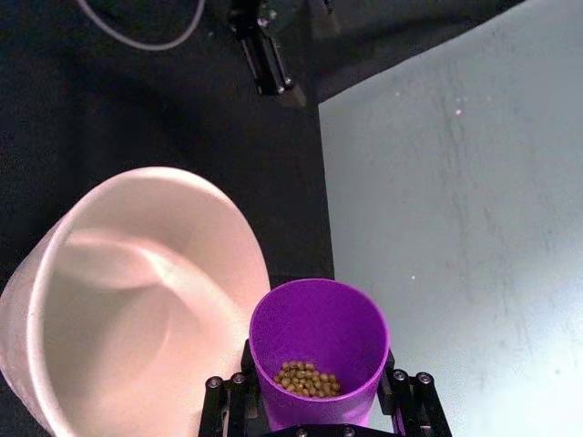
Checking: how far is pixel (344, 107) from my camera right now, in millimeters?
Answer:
~869 mm.
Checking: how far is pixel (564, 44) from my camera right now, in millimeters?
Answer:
~656 mm.
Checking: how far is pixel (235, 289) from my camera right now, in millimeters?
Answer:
~228 mm.
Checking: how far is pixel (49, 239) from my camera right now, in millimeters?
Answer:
~125 mm.
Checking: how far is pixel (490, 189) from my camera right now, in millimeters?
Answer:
~675 mm.
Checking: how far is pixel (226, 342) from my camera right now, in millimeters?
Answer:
~218 mm.
